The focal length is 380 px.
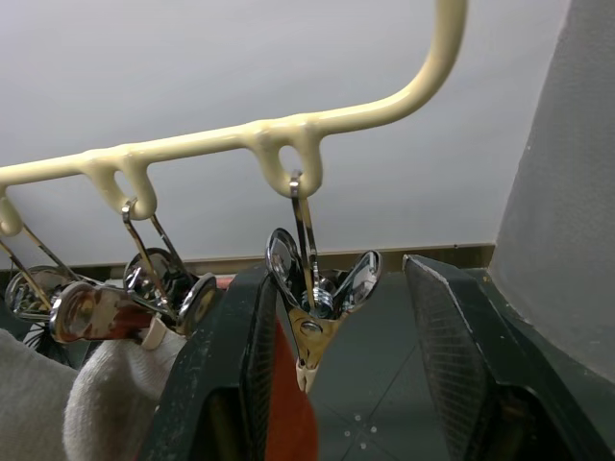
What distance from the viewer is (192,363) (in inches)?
2.56

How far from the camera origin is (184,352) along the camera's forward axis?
2.70 inches

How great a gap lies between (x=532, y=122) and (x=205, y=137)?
0.890 m

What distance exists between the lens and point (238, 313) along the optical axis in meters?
0.074

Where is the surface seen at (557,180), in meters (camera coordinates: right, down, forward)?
(0.517, -0.098, 0.765)

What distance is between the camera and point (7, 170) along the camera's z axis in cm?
12.2

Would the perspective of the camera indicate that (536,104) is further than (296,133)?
Yes

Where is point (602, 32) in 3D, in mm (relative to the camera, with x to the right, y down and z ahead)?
(476, -315, 598)

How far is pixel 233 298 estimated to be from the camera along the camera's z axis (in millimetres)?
79

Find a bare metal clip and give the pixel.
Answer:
[312,322]

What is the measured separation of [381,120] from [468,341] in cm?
5.9

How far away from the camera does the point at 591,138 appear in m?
0.666

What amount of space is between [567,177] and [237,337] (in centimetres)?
86.5

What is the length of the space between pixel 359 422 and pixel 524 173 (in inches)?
26.86

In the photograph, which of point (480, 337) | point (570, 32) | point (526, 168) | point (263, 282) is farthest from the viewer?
point (526, 168)

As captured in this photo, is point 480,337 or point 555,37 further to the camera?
point 555,37

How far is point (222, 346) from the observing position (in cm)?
6.7

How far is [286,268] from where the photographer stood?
10.3cm
